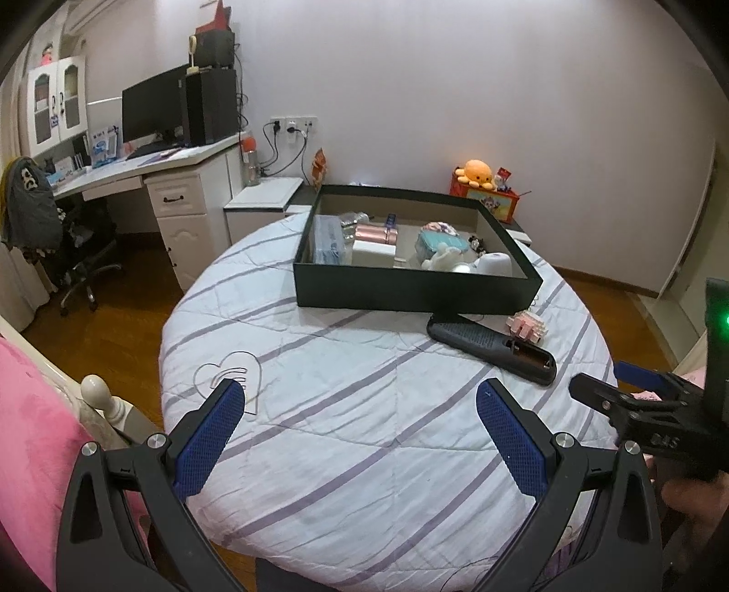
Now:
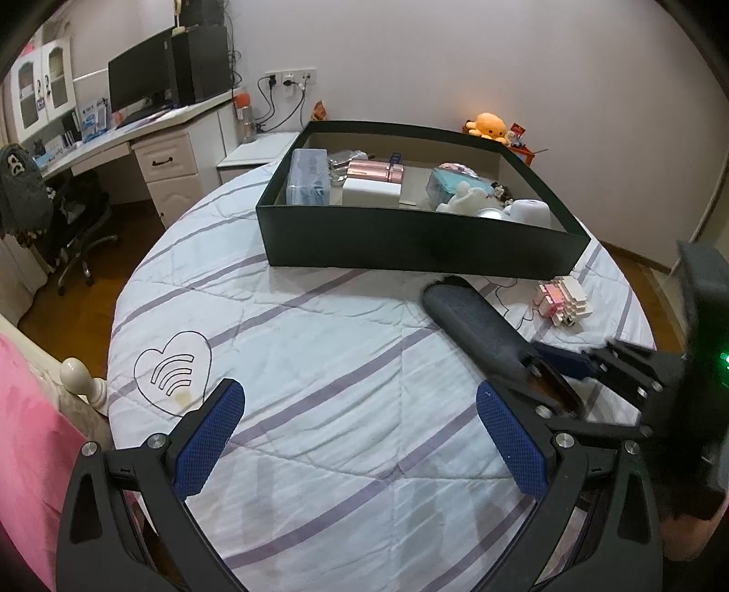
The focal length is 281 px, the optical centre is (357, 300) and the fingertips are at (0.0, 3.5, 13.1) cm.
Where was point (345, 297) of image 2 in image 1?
[355, 329]
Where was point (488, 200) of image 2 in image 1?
[461, 256]
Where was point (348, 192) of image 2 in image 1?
[356, 252]
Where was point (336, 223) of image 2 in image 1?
[349, 277]
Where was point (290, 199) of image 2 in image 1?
[315, 259]
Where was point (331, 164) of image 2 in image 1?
[342, 228]
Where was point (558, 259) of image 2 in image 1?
[517, 299]
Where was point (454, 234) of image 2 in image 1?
[434, 284]
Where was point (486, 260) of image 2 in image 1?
[460, 302]
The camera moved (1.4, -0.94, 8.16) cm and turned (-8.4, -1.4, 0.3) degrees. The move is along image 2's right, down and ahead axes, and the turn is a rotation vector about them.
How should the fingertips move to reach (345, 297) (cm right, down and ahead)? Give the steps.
Same point in image 1: (355, 329)
Lens distortion: small
Corrected for the turn = (355, 329) rotated by (8.4, 1.4, -0.3) degrees = (362, 288)
Parallax in x = 362 - 345 = 17 px
Pixels from centre = 362 - 357 = 5 px
Depth = (focal length · move right - pixels from centre · move ahead) / parallax = (281 · 1.4 - 5 · 8.16) / 17 = (393.4 - 40.8) / 17 = 352.6 / 17 = 20.7 cm
Right of the camera = (x - centre x) · depth / focal length = (345 - 357) · 20.7 / 281 = -0.9 cm
Down from the camera = (y - centre y) · depth / focal length = (297 - 300) · 20.7 / 281 = -0.2 cm
From the fingertips = (right, down, depth) - fingertips = (-0.9, -0.2, 20.7) - (0.0, 3.5, 13.1) = (-0.9, -3.7, 7.6) cm
Between the fingers? no
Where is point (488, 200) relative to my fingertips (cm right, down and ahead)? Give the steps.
Same point in image 1: (461, 256)
Lens distortion: too large to triangulate
Estimated depth ≈ 21.4 cm
Right of the camera ≈ 11.3 cm
Down from the camera ≈ -8.7 cm
From the fingertips = (right, down, depth) - fingertips = (11.3, -8.7, 21.4) - (0.0, 3.5, 13.1) = (11.3, -12.2, 8.3) cm
Between the fingers? no
